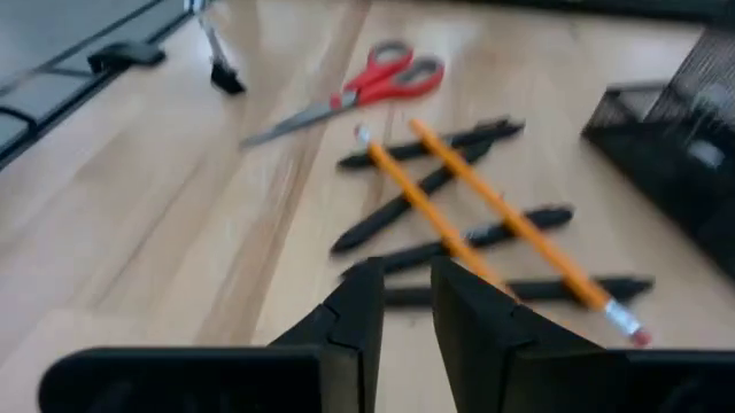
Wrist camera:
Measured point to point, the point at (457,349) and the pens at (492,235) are 126mm apart.
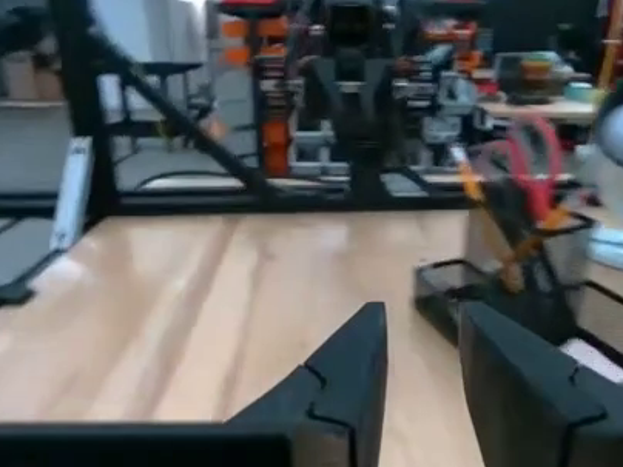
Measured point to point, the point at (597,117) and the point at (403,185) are 289mm apart.
